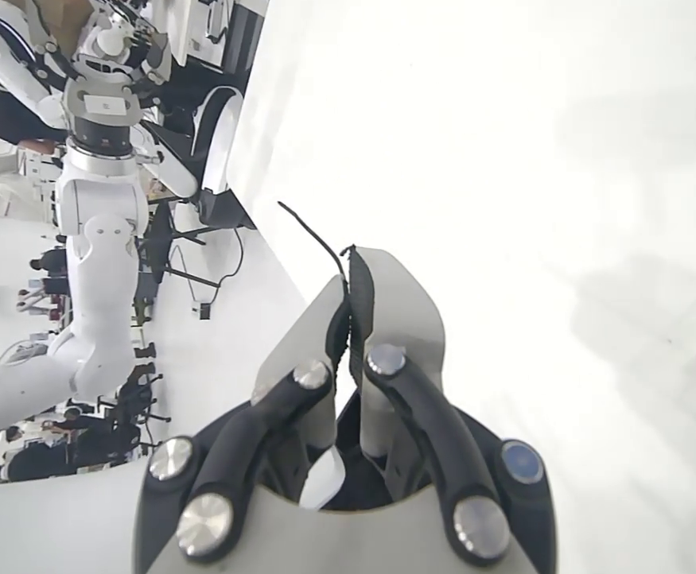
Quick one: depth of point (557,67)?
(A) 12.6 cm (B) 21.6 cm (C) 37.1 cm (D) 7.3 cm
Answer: B
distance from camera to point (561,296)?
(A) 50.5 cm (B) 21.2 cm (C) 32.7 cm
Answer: B
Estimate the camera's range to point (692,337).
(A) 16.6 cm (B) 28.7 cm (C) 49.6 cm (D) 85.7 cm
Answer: A
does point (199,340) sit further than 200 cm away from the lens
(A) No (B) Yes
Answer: B
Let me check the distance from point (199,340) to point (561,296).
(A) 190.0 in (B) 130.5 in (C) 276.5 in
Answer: B
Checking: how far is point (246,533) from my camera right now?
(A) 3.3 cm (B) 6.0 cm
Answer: B
